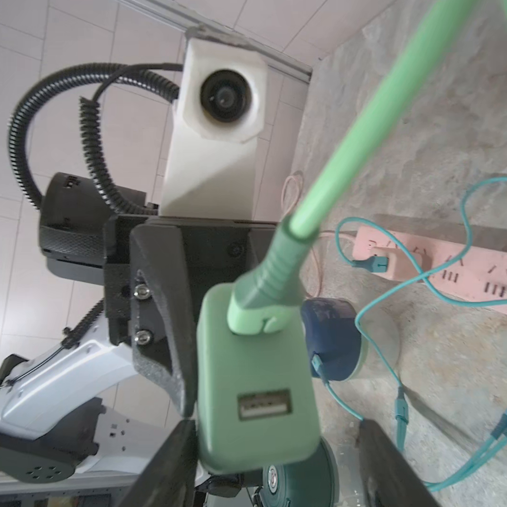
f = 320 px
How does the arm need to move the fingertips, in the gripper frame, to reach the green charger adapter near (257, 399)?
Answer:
Left by 0.6 centimetres, then up by 1.8 centimetres, then back by 0.4 centimetres.
